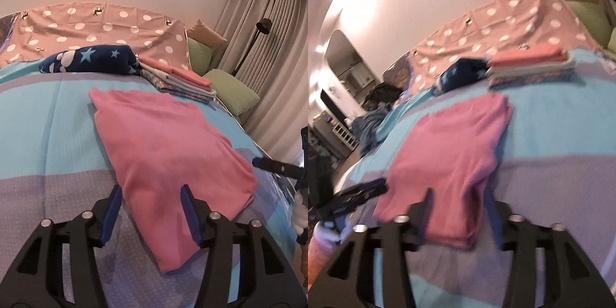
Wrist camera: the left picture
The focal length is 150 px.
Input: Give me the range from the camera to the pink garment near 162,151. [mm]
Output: 157
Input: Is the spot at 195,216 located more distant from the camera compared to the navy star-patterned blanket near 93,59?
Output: no
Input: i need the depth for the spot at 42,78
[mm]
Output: 249
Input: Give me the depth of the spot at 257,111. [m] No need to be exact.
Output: 1.00
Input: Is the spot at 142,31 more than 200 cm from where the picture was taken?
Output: no
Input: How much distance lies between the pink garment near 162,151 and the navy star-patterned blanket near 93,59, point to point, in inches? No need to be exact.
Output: 15
